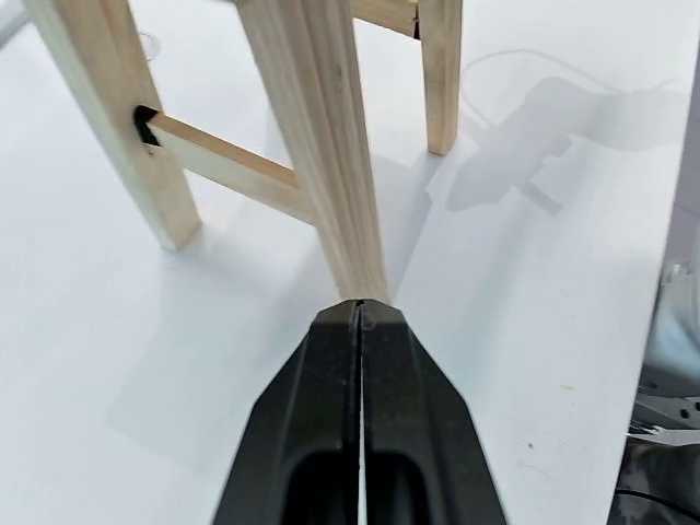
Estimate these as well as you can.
Question: Which lies at a shorter distance from the camera: point (558, 90) or the crossbar near (225, 165)?
Answer: The crossbar near (225, 165)

Question: What distance is point (319, 119) from the camera at?
Answer: Roughly 11.0 centimetres

Question: Please report the distance between the lens and point (496, 259).
Answer: Roughly 27.7 centimetres

Question: Roughly how far is point (651, 243) from the crossbar near (225, 165) in the actual scene?
Answer: Roughly 34.5 centimetres

